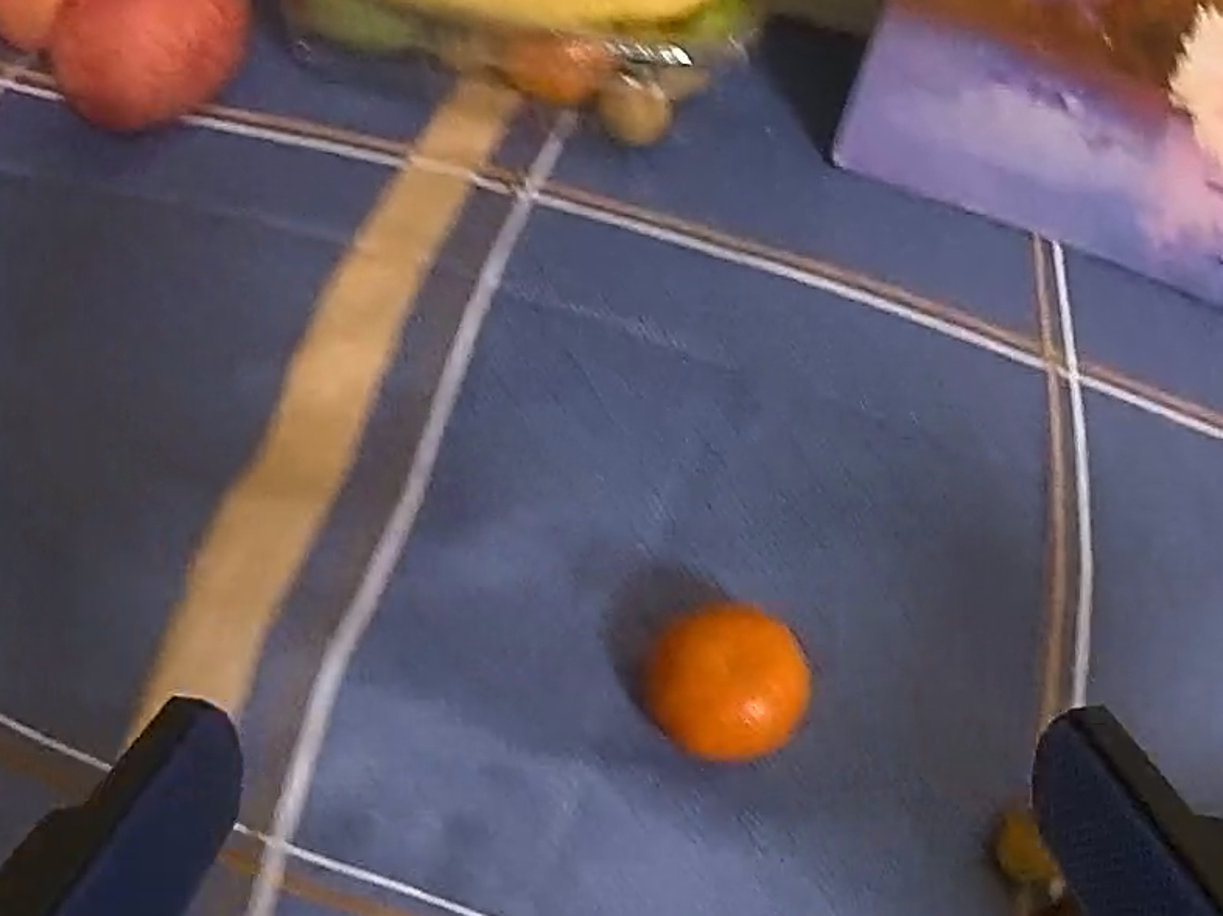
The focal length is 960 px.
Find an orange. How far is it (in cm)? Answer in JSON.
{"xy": [730, 681], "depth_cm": 21.3}
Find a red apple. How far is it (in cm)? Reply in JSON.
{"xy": [150, 30], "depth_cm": 27.7}
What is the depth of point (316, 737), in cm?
21.3
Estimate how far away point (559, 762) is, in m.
0.22
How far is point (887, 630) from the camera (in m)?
0.25
